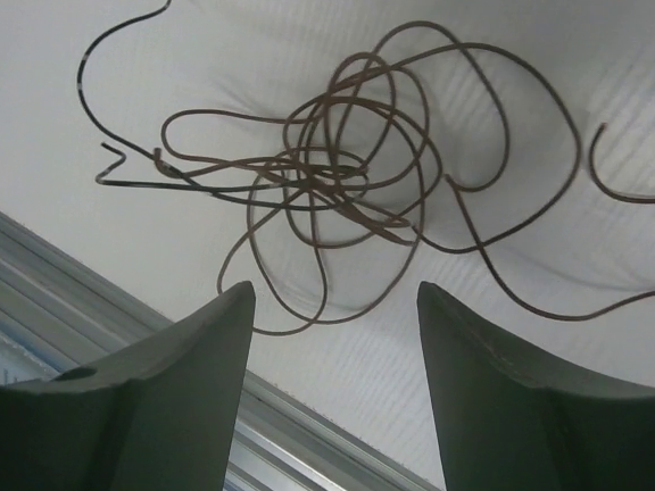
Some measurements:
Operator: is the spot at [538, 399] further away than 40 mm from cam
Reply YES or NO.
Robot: YES
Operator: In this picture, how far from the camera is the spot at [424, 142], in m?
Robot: 0.175 m
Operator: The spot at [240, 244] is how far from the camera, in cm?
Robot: 22.7 cm
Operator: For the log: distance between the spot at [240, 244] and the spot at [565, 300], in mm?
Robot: 150 mm
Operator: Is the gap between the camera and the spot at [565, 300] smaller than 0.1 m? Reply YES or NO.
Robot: NO
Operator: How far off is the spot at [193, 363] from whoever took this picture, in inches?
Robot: 3.6 in
